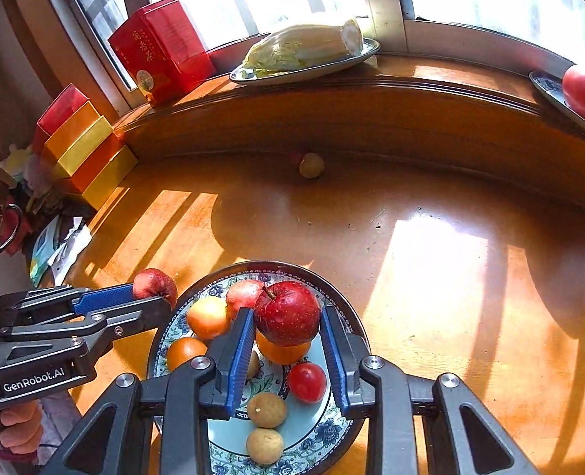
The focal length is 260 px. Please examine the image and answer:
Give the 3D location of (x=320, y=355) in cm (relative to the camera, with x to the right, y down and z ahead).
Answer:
(2.0, 8.0, 16.1)

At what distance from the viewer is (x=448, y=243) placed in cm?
18.7

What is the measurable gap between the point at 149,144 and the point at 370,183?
430 mm

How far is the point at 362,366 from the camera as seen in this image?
0.076 m

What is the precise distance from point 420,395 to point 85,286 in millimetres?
440

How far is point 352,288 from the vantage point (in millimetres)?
191

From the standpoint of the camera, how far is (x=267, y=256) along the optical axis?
23.2 centimetres

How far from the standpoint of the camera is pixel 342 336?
0.094 metres

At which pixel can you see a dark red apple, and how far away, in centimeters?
(287, 313), 10.7 centimeters

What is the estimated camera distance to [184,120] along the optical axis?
344 millimetres

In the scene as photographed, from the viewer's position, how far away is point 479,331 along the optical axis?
140 millimetres

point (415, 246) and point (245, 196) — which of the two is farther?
point (245, 196)

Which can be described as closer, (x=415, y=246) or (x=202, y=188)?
(x=415, y=246)

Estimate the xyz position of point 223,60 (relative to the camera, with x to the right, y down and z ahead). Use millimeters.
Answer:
(-124, -325, 375)

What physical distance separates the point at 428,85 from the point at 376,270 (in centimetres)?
17.6

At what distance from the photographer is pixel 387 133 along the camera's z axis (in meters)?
0.240

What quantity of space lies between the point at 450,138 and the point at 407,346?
0.647 feet

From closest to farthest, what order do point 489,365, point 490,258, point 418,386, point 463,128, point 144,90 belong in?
point 418,386 < point 489,365 < point 490,258 < point 463,128 < point 144,90
